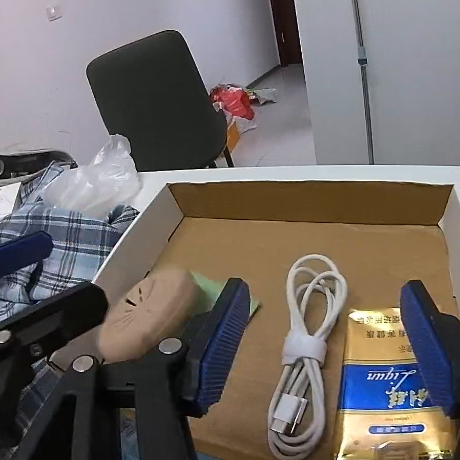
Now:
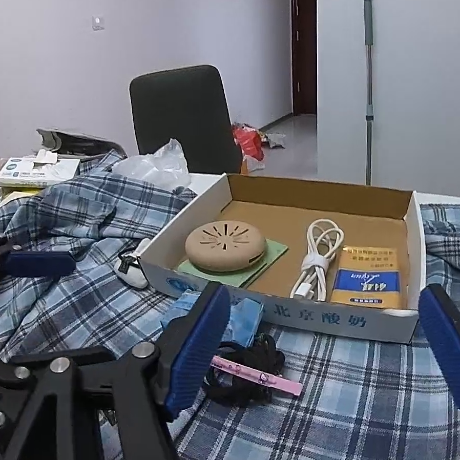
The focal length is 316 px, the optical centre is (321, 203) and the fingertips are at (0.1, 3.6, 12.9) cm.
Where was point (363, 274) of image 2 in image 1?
[388, 372]
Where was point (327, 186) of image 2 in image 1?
[317, 186]
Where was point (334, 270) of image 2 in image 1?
[338, 363]
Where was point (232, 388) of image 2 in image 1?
out of view
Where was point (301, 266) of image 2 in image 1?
[281, 356]
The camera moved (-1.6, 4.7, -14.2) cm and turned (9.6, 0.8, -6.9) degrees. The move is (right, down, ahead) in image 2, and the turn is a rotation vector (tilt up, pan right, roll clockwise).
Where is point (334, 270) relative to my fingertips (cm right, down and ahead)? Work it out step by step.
Match in image 1: (338, 363)
Lens distortion: noticeable, but triangulation still works here
Corrected for the turn = (338, 363) rotated by (-9.6, -0.8, 6.9) degrees = (310, 437)
Disparity in y = 437 - 270 = 167 px
Pixels from centre = 437 - 203 = 234 px
Depth = (focal length · move down - pixels from centre · move ahead) / disparity = (316 · 4.7 - 234 · (-14.2)) / 167 = (1485.2 - (-3322.8)) / 167 = 4808 / 167 = 28.8 cm
Right of the camera = (x - centre x) · depth / focal length = (334 - 321) · 28.8 / 316 = 1.2 cm
Down from the camera = (y - centre y) · depth / focal length = (270 - 203) · 28.8 / 316 = 6.1 cm
From the fingertips = (right, down, depth) - fingertips = (1.2, 6.1, 28.8) - (0.1, 3.6, 12.9) = (1.1, 2.5, 15.9) cm
Between the fingers? no
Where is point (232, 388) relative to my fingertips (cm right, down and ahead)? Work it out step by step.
Match in image 1: out of view, so can't triangulate
Estimated depth ≈ 16.6 cm
Right of the camera ≈ -5.5 cm
Down from the camera ≈ 11.5 cm
From the fingertips = (right, down, depth) - fingertips = (-5.5, 11.5, 16.6) - (0.1, 3.6, 12.9) = (-5.6, 7.9, 3.7) cm
Between the fingers? no
